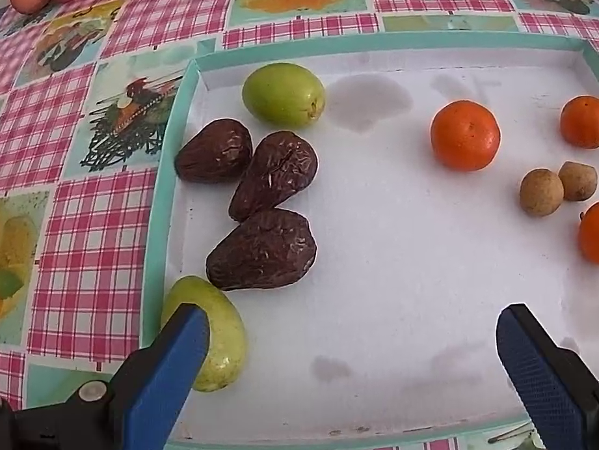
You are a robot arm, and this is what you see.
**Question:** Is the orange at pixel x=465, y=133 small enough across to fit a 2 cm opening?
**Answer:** no

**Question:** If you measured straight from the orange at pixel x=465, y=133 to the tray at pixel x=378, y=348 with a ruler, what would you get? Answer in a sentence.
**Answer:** I get 11.8 cm.

